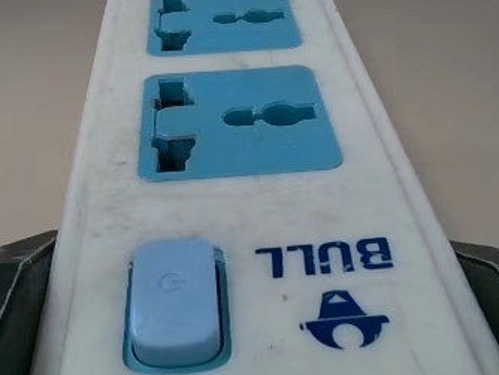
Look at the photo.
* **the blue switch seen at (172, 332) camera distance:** 7 centimeters
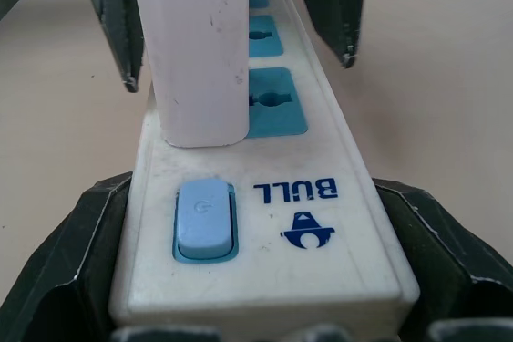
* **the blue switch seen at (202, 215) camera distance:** 7 centimeters
